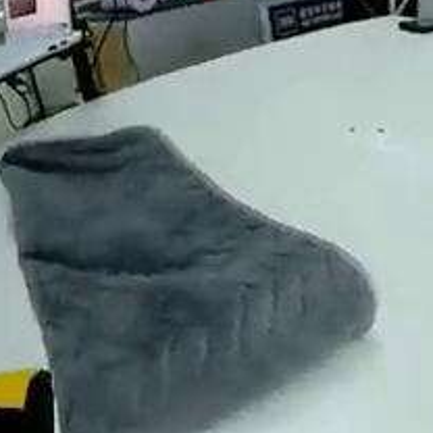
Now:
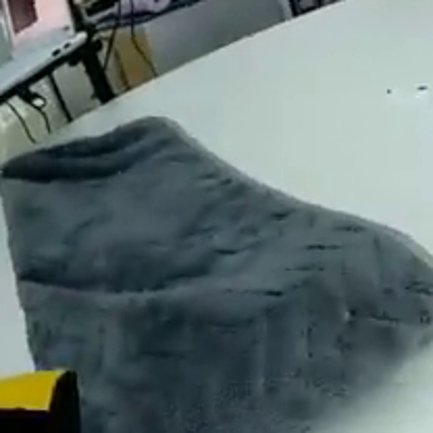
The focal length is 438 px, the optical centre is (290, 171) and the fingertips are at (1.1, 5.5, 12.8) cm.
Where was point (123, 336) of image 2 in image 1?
[128, 308]
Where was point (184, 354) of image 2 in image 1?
[176, 325]
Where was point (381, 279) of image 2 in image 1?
[329, 284]
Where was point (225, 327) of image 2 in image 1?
[209, 308]
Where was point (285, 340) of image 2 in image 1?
[255, 320]
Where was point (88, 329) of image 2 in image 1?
[94, 303]
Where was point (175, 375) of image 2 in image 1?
[172, 339]
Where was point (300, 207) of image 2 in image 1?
[268, 222]
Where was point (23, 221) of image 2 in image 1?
[31, 207]
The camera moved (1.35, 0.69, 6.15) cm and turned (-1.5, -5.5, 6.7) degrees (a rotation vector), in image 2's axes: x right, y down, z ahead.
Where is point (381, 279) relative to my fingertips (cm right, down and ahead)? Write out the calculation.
Match in image 1: (329, 284)
Lens distortion: too large to triangulate
Depth by eye ~ 15.6 cm
Right of the camera ~ 3.4 cm
Down from the camera ~ 4.0 cm
Offset = (right, down, depth) - fingertips = (3.4, 4.0, 15.6) - (1.1, 5.5, 12.8) = (2.3, -1.5, 2.8) cm
Between the fingers? no
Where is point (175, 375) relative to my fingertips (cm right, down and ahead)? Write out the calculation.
Match in image 1: (172, 339)
Lens distortion: significant, but it mostly cancels in the depth
With the camera's turn undone = (172, 339) rotated by (1.5, 5.5, -6.7) degrees = (236, 333)
Disparity in x = 236 - 175 = 61 px
Pixels from centre = 236 - 290 = -54 px
Depth = (focal length * move right - pixels from centre * move ahead) / disparity = (438 * 1.35 - (-54) * 6.15) / 61 = (591.3 - (-332.1)) / 61 = 923.4 / 61 = 15.1 cm
Right of the camera ~ -4.4 cm
Down from the camera ~ 7.8 cm
Offset = (right, down, depth) - fingertips = (-4.4, 7.8, 15.1) - (1.1, 5.5, 12.8) = (-5.5, 2.3, 2.3) cm
Between the fingers? no
